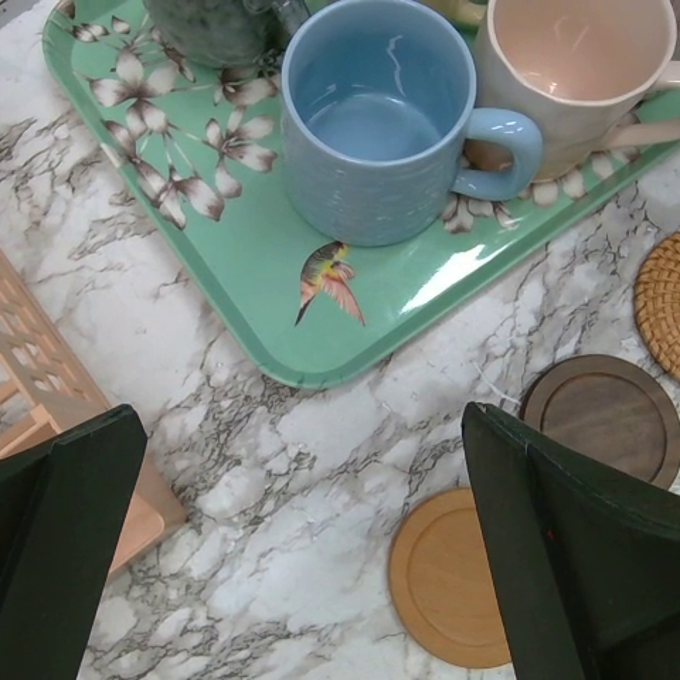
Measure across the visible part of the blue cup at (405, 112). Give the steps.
Actual span ≈ 11.8 cm
Opposite edges: (294, 206), (471, 57)
Apparent span = √((471 − 294)² + (206 − 57)²) = 231 px
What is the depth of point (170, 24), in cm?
30.8
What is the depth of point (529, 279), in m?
0.329
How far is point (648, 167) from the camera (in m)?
0.327
